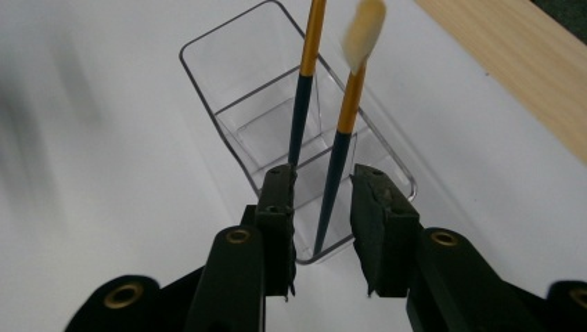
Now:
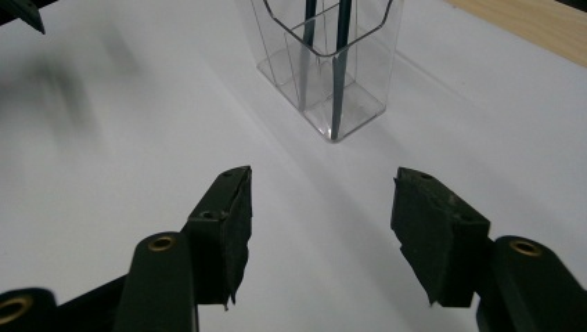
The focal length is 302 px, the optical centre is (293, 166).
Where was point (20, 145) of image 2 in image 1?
out of view
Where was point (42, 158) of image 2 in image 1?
out of view
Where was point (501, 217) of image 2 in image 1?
out of view
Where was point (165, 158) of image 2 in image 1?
[128, 246]
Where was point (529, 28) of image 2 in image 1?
[570, 107]
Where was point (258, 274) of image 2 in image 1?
out of view
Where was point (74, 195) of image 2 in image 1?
[30, 277]
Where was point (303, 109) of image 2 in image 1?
hidden
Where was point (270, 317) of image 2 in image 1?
out of view
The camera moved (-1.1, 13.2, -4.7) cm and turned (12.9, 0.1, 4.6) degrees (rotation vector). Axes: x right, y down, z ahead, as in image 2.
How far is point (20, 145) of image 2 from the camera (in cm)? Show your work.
Same point in image 1: out of view, so can't triangulate
Estimated depth ≈ 30.3 cm
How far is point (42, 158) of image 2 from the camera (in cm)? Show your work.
Same point in image 1: out of view, so can't triangulate
Estimated depth ≈ 28.9 cm
